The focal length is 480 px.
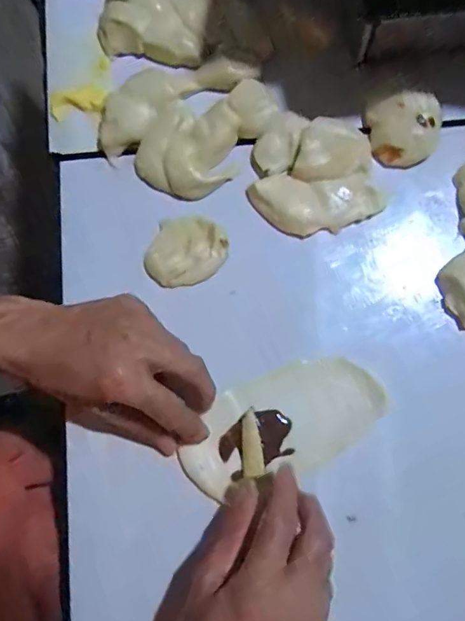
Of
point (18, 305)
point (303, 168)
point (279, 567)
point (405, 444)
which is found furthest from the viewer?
point (405, 444)

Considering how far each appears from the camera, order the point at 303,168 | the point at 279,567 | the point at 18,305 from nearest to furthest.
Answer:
1. the point at 279,567
2. the point at 18,305
3. the point at 303,168

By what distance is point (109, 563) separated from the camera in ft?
1.337

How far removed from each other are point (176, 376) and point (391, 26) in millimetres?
302

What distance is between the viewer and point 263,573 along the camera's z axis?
0.273 m

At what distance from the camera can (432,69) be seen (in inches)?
15.20

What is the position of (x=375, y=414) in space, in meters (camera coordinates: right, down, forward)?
(0.107, 0.078, 0.355)

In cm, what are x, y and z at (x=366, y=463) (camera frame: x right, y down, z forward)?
(11.9, 13.6, 42.5)

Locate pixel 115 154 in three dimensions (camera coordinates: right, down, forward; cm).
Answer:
(-9.6, -12.9, 40.0)

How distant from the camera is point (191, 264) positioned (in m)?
0.375

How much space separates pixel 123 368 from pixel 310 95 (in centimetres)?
26.8

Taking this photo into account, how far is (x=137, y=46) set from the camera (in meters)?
0.409

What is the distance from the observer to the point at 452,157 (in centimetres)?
38.4

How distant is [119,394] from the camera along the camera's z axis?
30.7 cm

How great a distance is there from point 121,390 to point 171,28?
0.301 meters

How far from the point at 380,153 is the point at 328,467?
0.912ft

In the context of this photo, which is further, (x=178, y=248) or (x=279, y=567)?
(x=178, y=248)

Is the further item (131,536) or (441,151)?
(131,536)

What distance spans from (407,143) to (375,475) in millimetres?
283

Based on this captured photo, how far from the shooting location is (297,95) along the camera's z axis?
394 millimetres

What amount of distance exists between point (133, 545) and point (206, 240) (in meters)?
0.269

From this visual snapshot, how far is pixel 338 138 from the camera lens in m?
0.380

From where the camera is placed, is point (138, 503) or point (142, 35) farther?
point (138, 503)
